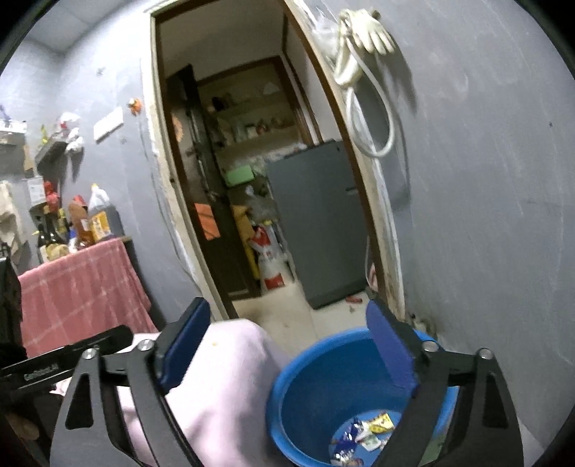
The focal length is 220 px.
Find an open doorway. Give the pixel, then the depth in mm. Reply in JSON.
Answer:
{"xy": [251, 179], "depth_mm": 1772}

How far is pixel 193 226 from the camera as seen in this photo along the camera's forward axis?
2.599ft

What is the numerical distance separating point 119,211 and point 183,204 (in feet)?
0.936

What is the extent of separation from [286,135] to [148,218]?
61.44 inches

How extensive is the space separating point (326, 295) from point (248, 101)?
71.51 inches

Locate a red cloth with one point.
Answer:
[79,287]

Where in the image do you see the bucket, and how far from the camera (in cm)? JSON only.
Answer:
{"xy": [323, 377], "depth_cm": 34.9}

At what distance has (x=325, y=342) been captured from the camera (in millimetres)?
362

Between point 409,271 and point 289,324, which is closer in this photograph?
point 409,271

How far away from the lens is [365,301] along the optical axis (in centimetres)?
114.1

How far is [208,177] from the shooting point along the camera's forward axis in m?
1.499

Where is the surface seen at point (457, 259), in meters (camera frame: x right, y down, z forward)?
(0.524, 0.062, 0.522)

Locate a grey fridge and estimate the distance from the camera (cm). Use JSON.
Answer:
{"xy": [316, 223], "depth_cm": 111.8}

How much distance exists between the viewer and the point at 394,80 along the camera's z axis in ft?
1.662

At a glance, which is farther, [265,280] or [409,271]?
[265,280]

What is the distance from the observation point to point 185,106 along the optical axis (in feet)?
4.512

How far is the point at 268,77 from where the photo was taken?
1741mm

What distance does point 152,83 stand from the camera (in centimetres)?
61.2

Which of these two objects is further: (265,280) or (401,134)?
(265,280)

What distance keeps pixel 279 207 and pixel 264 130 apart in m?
1.163

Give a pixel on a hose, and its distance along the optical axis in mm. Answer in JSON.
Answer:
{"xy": [390, 114], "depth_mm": 565}

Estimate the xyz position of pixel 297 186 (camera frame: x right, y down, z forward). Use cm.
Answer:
(6.0, -26.3, 107.7)
